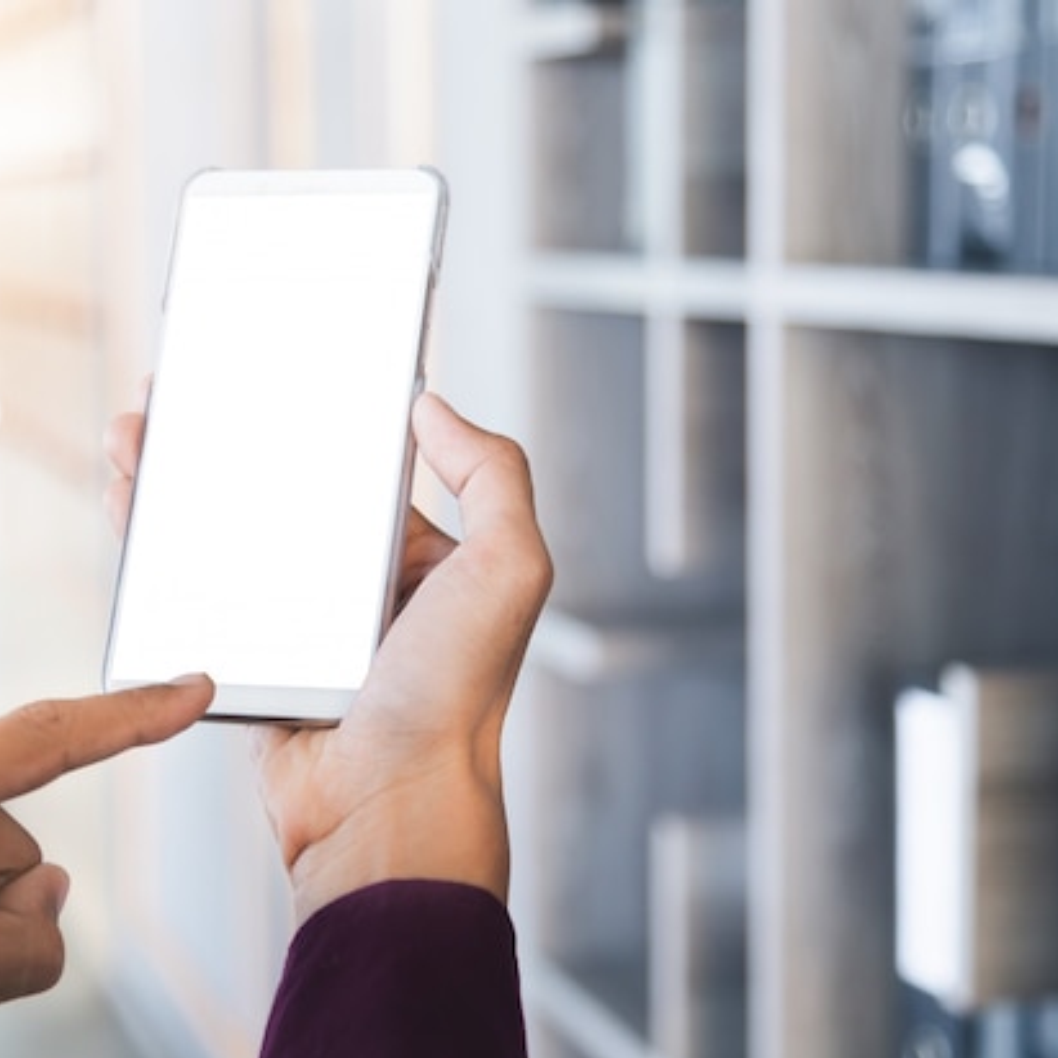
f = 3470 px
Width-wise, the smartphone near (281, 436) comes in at 7 centimetres.
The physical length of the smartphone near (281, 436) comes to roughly 15 centimetres.
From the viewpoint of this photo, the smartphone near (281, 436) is 93 centimetres away.
